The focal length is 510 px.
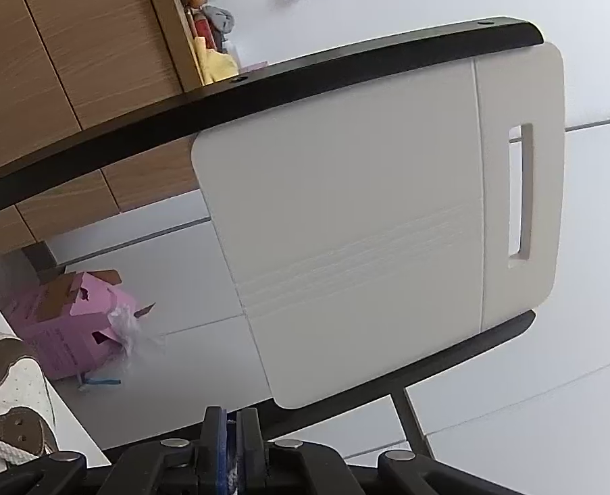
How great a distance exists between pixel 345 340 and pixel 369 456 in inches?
12.29

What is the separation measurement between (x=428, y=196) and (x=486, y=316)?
0.173 meters

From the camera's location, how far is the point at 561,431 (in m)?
0.648

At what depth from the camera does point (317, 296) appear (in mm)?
425

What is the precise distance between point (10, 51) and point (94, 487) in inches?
24.33

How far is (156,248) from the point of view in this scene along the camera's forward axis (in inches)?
46.88

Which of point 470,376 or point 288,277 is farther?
point 470,376

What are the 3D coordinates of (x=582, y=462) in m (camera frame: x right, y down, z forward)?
(0.412, 0.291, 0.601)

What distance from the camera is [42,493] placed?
0.228 feet

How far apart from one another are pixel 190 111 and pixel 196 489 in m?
0.266

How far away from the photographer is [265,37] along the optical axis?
1.008 meters

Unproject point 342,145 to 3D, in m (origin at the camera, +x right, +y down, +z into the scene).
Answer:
(0.028, -0.075, 0.367)

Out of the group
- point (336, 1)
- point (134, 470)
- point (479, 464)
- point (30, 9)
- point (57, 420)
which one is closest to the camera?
point (134, 470)

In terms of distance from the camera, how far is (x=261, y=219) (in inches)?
14.74

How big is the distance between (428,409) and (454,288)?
1.065 ft

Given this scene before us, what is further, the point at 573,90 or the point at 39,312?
the point at 573,90

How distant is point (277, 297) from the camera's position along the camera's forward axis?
1.356 feet

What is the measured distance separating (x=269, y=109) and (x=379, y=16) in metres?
0.841

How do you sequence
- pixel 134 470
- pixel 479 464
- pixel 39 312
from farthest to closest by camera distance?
1. pixel 39 312
2. pixel 479 464
3. pixel 134 470

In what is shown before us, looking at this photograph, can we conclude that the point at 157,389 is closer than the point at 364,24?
Yes

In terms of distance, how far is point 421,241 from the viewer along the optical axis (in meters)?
0.434

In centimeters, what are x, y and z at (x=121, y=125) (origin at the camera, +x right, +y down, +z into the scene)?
(-11.4, -7.9, 30.1)

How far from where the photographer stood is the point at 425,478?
3.36 inches
